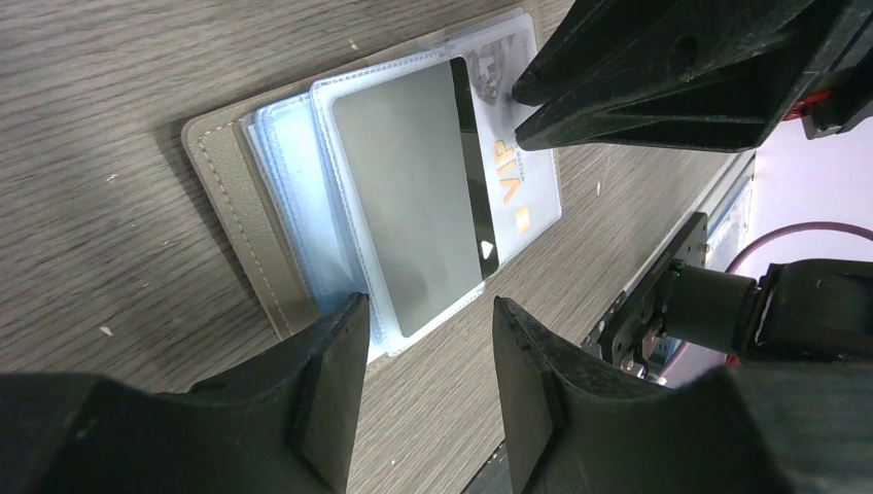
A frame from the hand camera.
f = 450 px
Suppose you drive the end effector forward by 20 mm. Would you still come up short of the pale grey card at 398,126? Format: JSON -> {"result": true}
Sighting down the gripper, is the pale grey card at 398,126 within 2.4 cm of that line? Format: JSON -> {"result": false}
